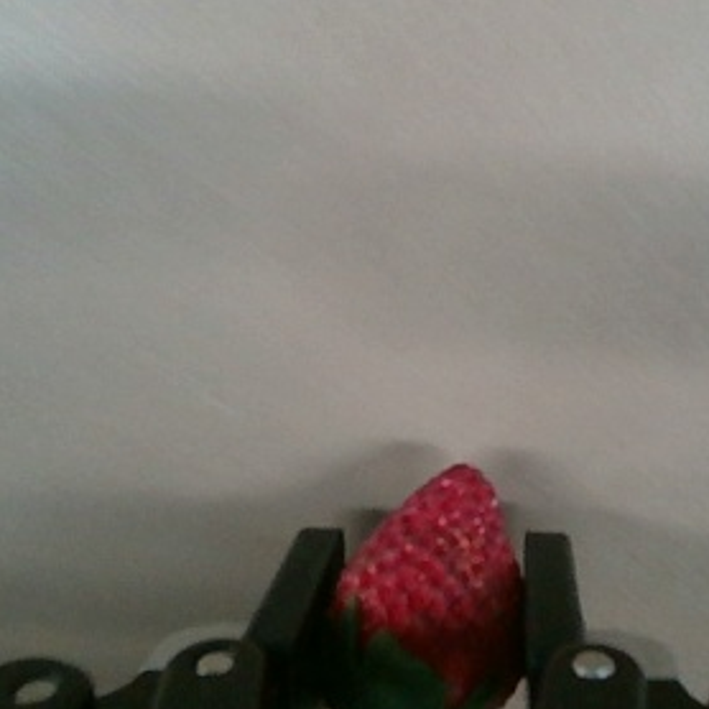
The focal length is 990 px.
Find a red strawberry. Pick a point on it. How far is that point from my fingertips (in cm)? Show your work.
Where the fingertips would meet: at (430, 626), depth ≈ 16.4 cm
Red strawberry: at (424, 664), depth ≈ 12.9 cm
Forward = object depth - fingertip depth = 12.9 - 16.4 = -3.5 cm
Right of the fingertips ≈ 0.1 cm
Down from the fingertips ≈ -0.8 cm
Total distance = sqrt(forward^2 + right^2 + down^2) = sqrt((-3.5)^2 + 0.1^2 + (-0.8)^2) = 3.6 cm
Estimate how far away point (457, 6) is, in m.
0.159
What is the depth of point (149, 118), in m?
0.159
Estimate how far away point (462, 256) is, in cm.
16.4
